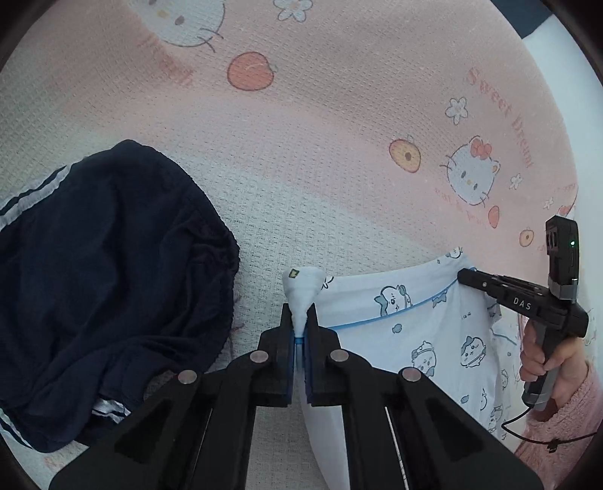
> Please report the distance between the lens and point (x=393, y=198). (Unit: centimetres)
28.5
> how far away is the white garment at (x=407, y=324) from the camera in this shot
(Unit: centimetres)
19.0
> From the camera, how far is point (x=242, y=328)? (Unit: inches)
5.7
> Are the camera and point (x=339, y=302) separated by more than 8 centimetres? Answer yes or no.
Yes.
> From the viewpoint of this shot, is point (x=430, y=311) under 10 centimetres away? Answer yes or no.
No.
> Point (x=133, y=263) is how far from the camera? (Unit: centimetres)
12.1
